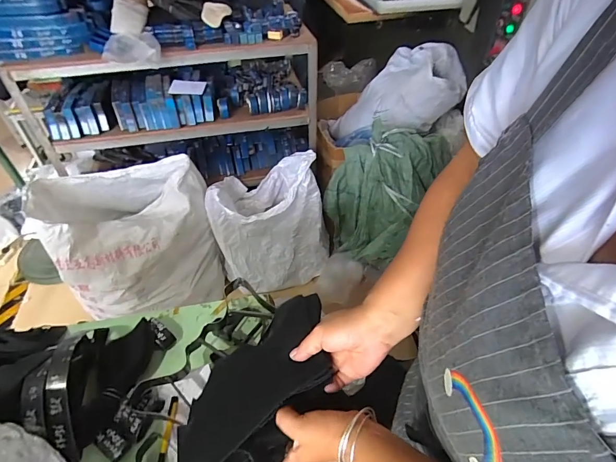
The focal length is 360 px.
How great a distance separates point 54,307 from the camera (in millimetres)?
1759

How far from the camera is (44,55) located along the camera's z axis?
1.160 meters

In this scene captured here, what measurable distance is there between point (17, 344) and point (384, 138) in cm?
133.3

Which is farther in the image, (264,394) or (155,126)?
(155,126)

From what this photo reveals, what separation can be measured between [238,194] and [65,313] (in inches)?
42.14

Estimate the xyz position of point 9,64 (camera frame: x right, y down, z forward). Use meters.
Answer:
(-0.937, -0.521, 1.118)

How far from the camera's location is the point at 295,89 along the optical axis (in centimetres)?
154.1

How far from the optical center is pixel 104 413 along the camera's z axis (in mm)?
644

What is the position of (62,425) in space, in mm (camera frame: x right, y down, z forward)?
(-403, 320, 586)

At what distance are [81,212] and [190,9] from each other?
2.914 feet

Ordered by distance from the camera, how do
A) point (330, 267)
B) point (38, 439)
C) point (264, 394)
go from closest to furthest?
point (264, 394) < point (38, 439) < point (330, 267)

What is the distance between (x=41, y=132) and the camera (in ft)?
4.247

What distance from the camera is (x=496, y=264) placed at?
7.94 inches

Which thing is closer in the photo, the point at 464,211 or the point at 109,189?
the point at 464,211

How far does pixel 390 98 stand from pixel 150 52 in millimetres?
1062

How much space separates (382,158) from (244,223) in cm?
63.2

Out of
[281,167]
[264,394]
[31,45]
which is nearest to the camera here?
[264,394]

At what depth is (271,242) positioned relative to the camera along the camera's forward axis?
1679 millimetres

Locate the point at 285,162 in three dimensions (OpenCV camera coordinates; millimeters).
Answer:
(-97, -296, 1550)

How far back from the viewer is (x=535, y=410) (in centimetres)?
16.4

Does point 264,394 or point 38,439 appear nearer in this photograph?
point 264,394

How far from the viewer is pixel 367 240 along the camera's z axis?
1617 mm

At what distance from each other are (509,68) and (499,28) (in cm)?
134.5
